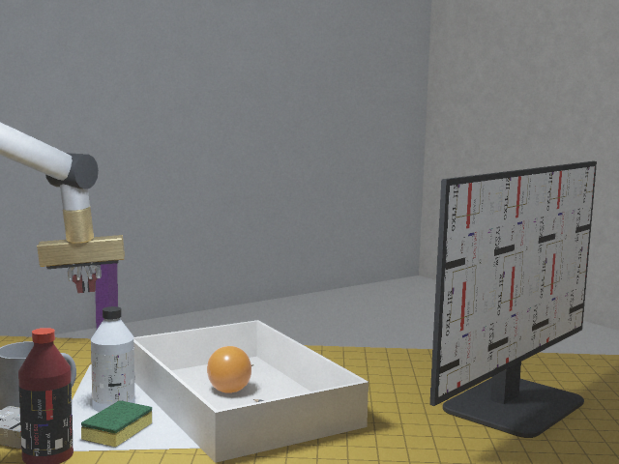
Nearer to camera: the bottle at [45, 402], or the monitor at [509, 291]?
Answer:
The bottle.
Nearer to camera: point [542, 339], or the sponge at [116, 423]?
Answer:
The sponge at [116, 423].
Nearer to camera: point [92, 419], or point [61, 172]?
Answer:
Point [92, 419].
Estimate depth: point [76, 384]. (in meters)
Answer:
Approximately 1.39 m.
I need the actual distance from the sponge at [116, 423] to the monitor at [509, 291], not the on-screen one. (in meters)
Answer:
Approximately 0.64 m.
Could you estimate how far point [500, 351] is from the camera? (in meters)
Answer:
I'd estimate 1.26 m.
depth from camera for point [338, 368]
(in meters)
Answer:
Around 1.29 m.
